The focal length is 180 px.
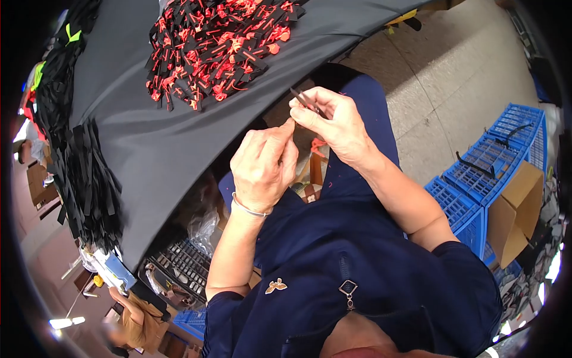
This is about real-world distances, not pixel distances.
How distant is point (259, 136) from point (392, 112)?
993 millimetres

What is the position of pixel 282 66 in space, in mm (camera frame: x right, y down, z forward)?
(-15, -152, 223)

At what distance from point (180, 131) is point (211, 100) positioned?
80mm

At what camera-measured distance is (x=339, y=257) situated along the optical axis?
219mm

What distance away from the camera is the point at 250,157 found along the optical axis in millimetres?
204

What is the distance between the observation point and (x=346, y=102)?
0.214m

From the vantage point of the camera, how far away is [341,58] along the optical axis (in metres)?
0.786

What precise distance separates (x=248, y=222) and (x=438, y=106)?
4.073ft

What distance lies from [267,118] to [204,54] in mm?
137

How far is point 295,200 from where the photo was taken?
0.430 metres

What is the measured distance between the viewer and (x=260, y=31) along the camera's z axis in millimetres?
187

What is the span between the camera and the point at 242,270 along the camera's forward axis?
278 mm

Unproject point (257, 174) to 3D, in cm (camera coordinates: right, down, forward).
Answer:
(-3.8, -0.2, 19.4)

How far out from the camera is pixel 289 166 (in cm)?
23.3

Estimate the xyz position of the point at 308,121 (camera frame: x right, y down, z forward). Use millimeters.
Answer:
(20, -66, 217)

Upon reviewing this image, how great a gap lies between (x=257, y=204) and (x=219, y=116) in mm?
145

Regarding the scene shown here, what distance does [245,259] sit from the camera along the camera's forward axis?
274mm

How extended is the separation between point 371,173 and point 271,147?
14.2 cm
